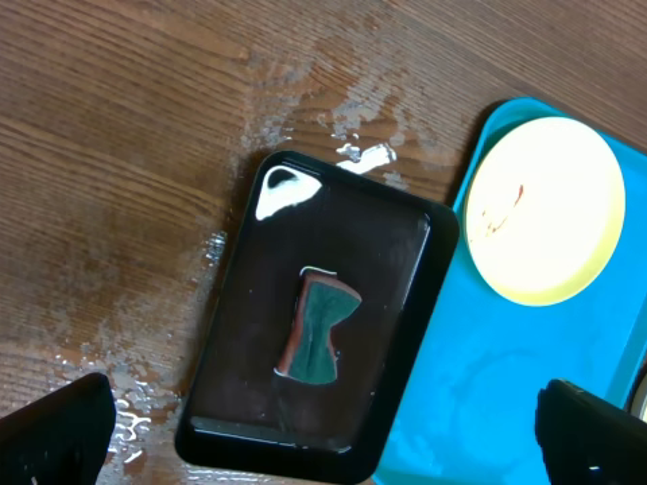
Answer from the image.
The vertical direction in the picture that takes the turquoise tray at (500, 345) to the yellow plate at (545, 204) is up.
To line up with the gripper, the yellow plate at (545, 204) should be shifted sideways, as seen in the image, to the left.
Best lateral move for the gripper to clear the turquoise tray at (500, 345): left.
